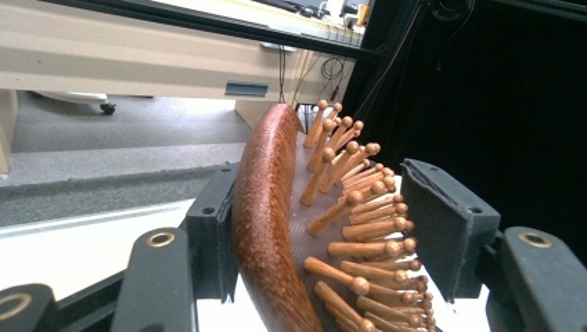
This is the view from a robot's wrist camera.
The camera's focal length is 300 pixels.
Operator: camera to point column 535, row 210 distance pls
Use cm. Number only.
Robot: 104.4
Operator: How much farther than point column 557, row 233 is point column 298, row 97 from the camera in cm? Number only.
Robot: 57.9
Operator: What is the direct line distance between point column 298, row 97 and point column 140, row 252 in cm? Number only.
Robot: 155.9
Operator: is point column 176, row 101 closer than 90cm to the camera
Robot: No
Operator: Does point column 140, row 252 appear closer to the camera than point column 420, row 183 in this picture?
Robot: Yes
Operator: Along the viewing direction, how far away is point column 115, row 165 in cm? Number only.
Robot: 126.2
